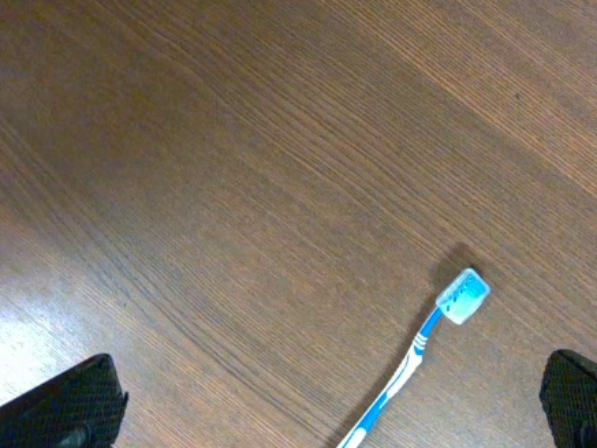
The depth of the toothbrush at pixel column 413, row 359 is 32 cm.
The depth of the spot at column 89, row 126 is 37 cm.
The depth of the spot at column 465, row 170 is 32 cm.
The depth of the spot at column 339, row 14 is 33 cm.
The depth of the spot at column 58, row 12 is 37 cm.
